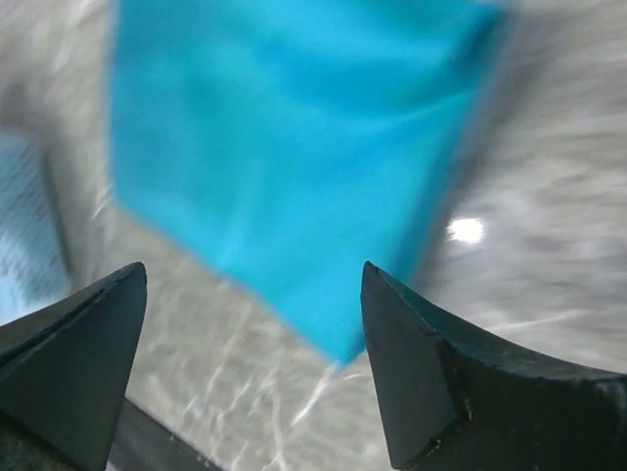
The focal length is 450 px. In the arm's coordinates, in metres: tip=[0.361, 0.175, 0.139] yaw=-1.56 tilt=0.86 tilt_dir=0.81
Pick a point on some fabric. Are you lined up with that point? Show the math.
Fabric: pixel (296, 86)
Where the gripper would land if lowered vertically: (384, 208)
Gap right in the picture ~ -0.053 m
Gap up in the picture ~ 0.056 m
Picture right, in the arm's axes = (cos(yaw), sin(yaw)) = (cos(-1.56), sin(-1.56)) = (0.011, -1.000)
Picture up, in the arm's axes = (-sin(yaw), cos(yaw)) = (1.000, 0.011)
Move = gap right * picture right + gap up * picture up = -0.053 * (0.011, -1.000) + 0.056 * (1.000, 0.011) = (0.055, 0.054) m
Goal = tip + move = (0.361, 0.175) + (0.055, 0.054) = (0.416, 0.229) m
Length of the move = sqrt(0.055**2 + 0.054**2) = 0.077 m
Lined up (within 0.02 m)? 0.077 >= 0.02, so no
